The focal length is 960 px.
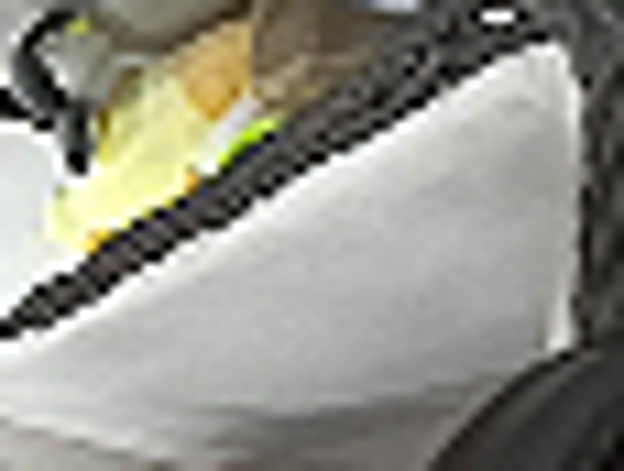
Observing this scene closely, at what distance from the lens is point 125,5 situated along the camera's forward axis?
90.7cm

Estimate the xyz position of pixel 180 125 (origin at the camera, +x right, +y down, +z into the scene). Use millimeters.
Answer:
(-115, -94, 824)

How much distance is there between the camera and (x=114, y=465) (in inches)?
16.56

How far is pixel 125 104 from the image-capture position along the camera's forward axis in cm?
86.0

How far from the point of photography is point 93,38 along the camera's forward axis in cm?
89.1

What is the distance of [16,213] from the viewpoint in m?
1.16

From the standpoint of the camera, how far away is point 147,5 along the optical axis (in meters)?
0.91

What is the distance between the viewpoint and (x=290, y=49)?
64.9 cm

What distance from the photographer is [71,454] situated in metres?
0.41

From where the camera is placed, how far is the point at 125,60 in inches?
37.25

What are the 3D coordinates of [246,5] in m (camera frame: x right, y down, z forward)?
(-0.063, -0.213, 0.895)
